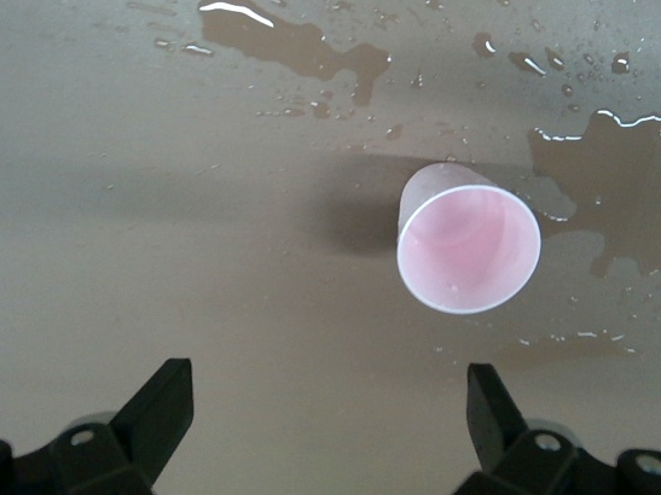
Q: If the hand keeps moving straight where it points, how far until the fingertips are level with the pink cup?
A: About 17 centimetres.
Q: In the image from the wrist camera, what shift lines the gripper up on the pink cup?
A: About 7 centimetres right and 5 centimetres up.
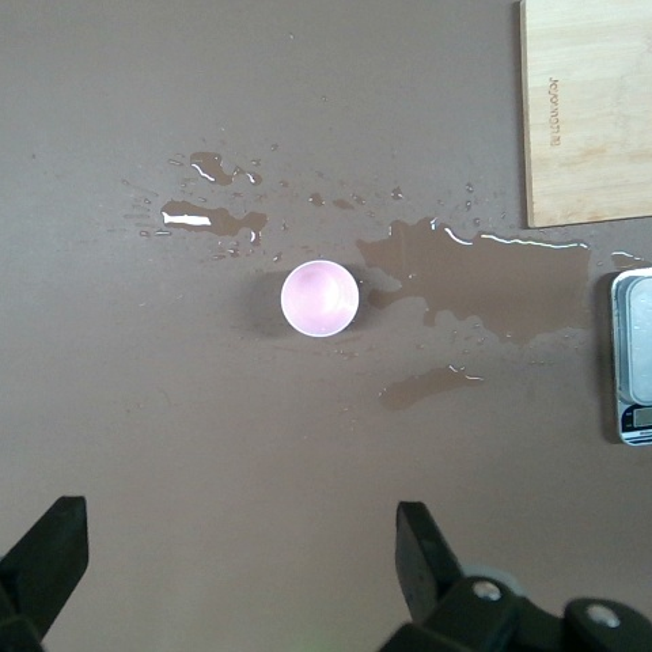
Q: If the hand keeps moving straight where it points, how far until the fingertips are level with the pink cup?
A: About 38 centimetres.
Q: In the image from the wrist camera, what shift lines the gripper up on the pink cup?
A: About 5 centimetres right and 7 centimetres up.
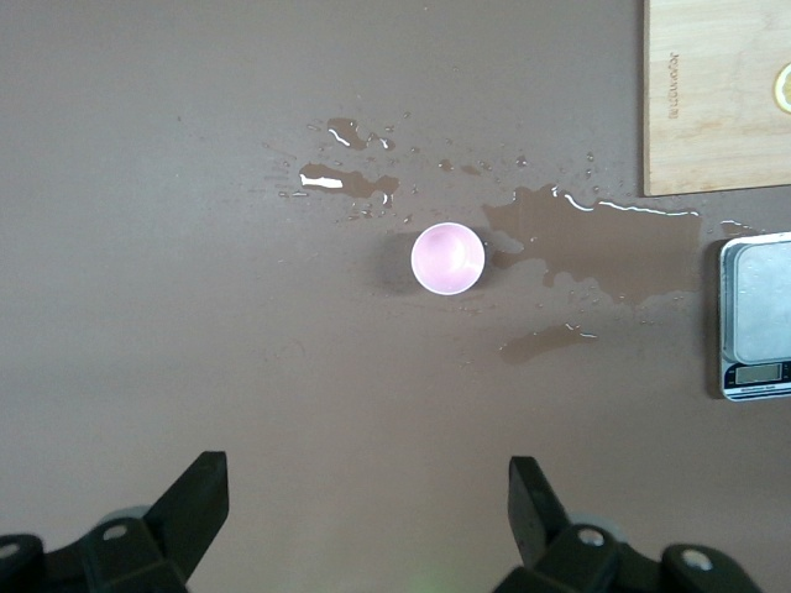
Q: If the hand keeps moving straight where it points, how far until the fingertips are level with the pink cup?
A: About 38 centimetres.
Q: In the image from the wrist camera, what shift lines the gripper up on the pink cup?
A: About 7 centimetres right and 8 centimetres up.
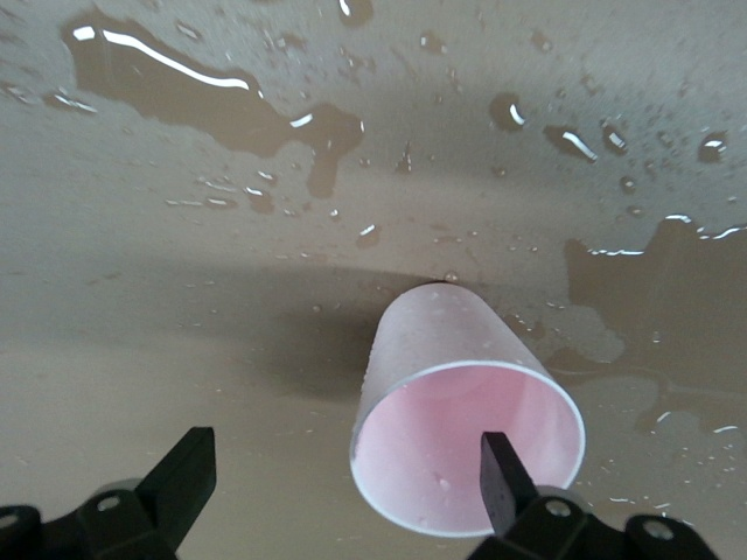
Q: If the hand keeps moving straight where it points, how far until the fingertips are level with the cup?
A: About 6 centimetres.
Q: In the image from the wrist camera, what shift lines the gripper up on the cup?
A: About 5 centimetres right and 1 centimetre up.
